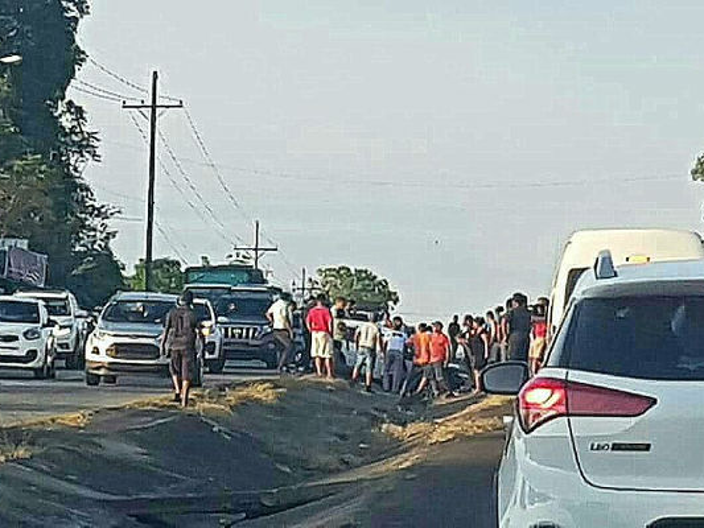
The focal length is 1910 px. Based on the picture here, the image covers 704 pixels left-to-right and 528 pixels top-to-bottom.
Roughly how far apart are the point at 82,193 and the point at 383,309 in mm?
36104

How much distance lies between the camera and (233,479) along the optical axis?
1959cm

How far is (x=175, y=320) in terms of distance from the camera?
83.1 ft

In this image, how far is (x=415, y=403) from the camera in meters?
34.3

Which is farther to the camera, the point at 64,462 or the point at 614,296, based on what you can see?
the point at 64,462

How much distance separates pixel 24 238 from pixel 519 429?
6219 cm

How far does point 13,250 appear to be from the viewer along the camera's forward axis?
58724mm

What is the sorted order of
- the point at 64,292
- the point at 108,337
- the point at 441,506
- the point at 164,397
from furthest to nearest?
the point at 64,292
the point at 108,337
the point at 164,397
the point at 441,506

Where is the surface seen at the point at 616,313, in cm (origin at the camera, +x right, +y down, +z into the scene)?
(104, 20, 754)

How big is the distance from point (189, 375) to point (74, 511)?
964 centimetres

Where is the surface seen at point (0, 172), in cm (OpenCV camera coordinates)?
(-1239, -324, 6747)

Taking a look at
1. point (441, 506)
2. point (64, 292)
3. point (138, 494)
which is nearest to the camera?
point (441, 506)

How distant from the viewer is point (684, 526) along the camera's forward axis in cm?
717

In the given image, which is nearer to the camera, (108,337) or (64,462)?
(64,462)

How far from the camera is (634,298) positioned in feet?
24.9

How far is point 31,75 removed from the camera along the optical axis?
74093mm

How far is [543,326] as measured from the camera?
2379 cm

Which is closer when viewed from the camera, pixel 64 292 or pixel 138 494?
pixel 138 494

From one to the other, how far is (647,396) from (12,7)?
2752 inches

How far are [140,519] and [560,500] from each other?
8950 mm

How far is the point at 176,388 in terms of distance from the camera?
1040 inches

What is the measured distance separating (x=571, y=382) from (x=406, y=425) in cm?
2000

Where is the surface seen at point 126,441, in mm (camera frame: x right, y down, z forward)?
(-2383, 1874, 20171)
